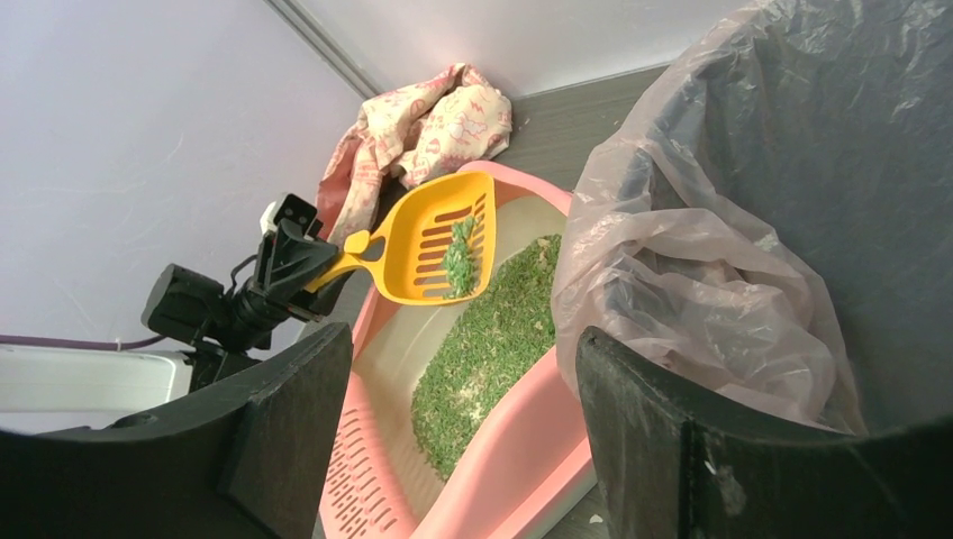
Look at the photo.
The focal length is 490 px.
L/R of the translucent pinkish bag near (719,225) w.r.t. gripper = Right
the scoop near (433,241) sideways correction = Left: 26 millimeters
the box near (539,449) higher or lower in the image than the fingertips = Lower
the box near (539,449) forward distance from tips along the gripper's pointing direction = 32 millimeters
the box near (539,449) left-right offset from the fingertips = Right: 48 millimeters
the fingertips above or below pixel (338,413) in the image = Above
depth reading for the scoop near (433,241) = 392 millimeters
